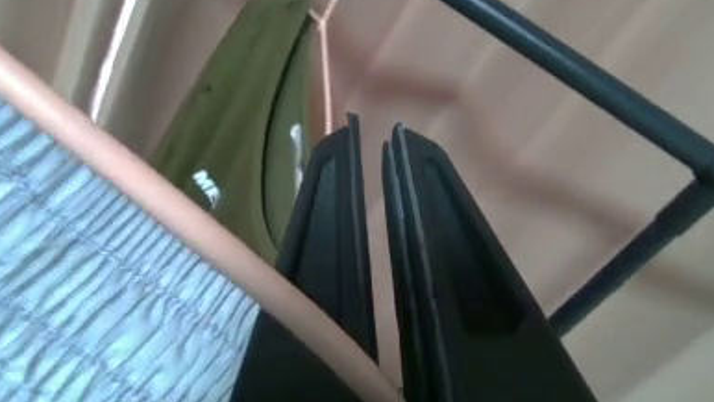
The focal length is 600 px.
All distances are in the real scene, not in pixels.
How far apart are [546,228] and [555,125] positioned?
0.124 metres

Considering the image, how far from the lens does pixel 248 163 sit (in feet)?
1.675

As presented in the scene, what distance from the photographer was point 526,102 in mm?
623

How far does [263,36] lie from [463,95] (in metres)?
0.218

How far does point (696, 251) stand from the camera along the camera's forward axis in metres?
0.640

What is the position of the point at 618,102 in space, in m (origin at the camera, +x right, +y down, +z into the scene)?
(0.175, -0.066, 0.407)

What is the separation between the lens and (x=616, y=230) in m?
0.658

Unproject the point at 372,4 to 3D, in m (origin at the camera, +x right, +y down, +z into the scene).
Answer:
(0.017, -0.201, 0.614)

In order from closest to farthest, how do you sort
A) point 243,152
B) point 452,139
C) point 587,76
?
1. point 587,76
2. point 243,152
3. point 452,139

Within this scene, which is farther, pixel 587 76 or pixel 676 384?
pixel 676 384

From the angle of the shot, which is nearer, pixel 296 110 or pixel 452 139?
pixel 296 110

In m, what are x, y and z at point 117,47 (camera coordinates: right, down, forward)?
(-0.300, -0.192, 0.740)

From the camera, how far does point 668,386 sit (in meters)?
0.727

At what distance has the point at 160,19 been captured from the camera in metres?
0.705

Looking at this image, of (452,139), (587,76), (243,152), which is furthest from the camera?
(452,139)

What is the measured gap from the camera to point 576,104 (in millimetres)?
610

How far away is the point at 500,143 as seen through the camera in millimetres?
654

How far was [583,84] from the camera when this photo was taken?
0.408 metres

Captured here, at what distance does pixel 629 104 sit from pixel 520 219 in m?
0.296

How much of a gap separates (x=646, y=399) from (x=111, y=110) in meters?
0.765

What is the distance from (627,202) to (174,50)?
0.545 m

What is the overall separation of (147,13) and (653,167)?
23.05 inches

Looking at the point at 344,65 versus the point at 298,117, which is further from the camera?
the point at 344,65
